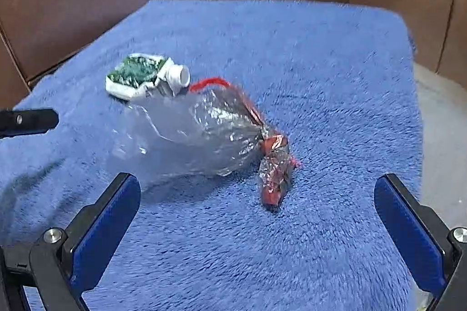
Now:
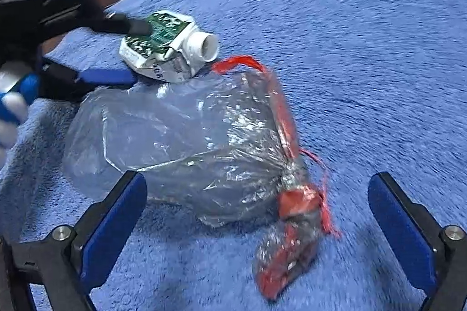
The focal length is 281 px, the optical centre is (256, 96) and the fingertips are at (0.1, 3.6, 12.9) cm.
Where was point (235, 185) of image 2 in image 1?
[235, 144]
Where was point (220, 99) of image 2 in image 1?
[205, 106]
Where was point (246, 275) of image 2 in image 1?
[252, 203]
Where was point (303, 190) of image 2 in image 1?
[276, 136]
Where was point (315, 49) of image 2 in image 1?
[258, 69]
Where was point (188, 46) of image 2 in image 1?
[170, 76]
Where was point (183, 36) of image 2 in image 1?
[165, 69]
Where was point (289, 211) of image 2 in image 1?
[271, 148]
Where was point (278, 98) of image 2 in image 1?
[245, 97]
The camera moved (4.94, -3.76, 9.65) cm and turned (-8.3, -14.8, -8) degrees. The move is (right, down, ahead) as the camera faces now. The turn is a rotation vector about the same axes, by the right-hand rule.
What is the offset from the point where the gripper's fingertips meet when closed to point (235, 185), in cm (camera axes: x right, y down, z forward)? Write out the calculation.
Match in image 1: (235, 144)
Lens distortion: small
Corrected for the turn = (235, 144) rotated by (8.3, 14.8, 8) degrees = (304, 105)
Shift in y = 105 - 185 = -80 px
Pixels from centre = 105 - 96 = 9 px
Depth = (focal length * move down - pixels from centre * move ahead) / shift = (281 * (-3.76) - 9 * 9.65) / (-80) = (-1056.56 - 86.85) / (-80) = -1143.41 / (-80) = 14.3 cm
Right of the camera ~ -1.1 cm
Down from the camera ~ 4.8 cm
From the fingertips = (right, down, depth) - fingertips = (-1.1, 4.8, 14.3) - (0.1, 3.6, 12.9) = (-1.2, 1.2, 1.4) cm
Between the fingers? maybe
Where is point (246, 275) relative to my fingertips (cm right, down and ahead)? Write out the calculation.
Match in image 1: (252, 203)
Lens distortion: too large to triangulate
Estimated depth ~ 12.7 cm
Right of the camera ~ -0.5 cm
Down from the camera ~ 9.6 cm
From the fingertips = (right, down, depth) - fingertips = (-0.5, 9.6, 12.7) - (0.1, 3.6, 12.9) = (-0.6, 6.0, -0.2) cm
Between the fingers? no
